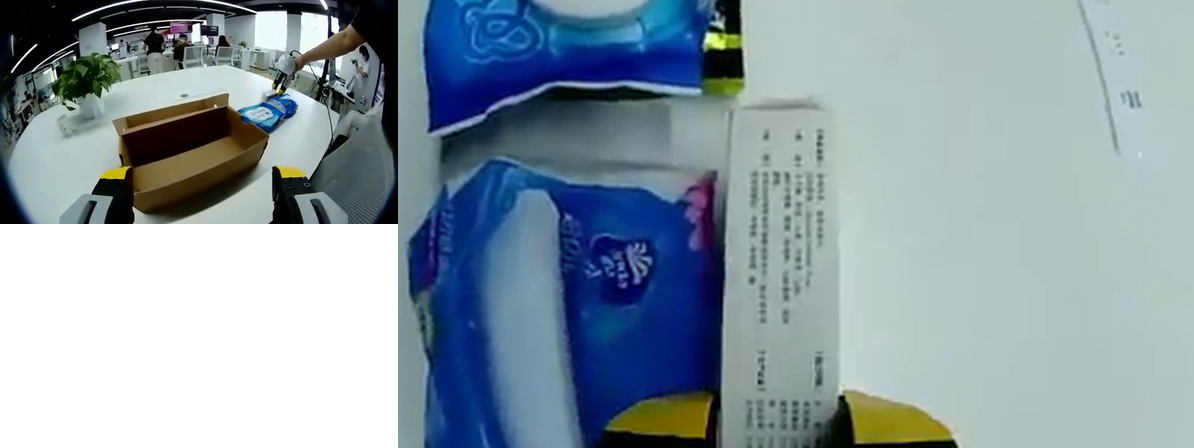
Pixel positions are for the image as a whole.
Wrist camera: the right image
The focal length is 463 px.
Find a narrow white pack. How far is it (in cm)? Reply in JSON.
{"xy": [780, 271], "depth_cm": 10.8}
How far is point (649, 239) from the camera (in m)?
0.111
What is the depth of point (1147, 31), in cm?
28.2
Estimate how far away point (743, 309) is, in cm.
10.5
